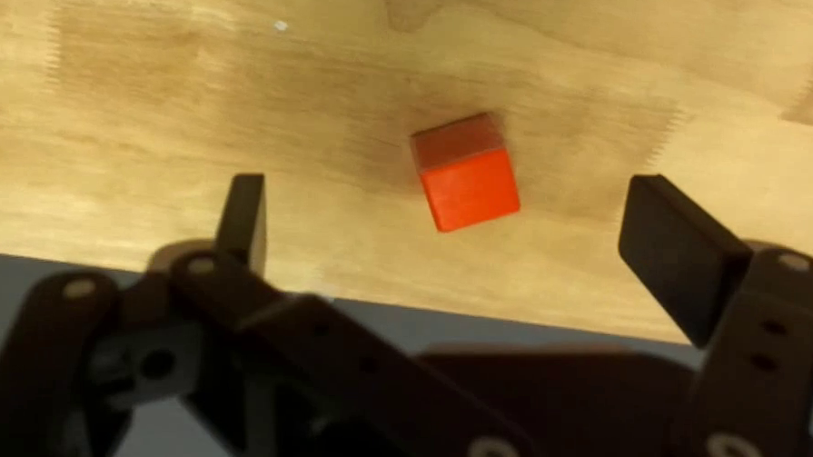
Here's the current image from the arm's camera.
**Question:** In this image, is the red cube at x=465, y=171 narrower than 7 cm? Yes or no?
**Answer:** yes

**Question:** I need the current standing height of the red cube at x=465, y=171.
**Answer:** 2.9 cm

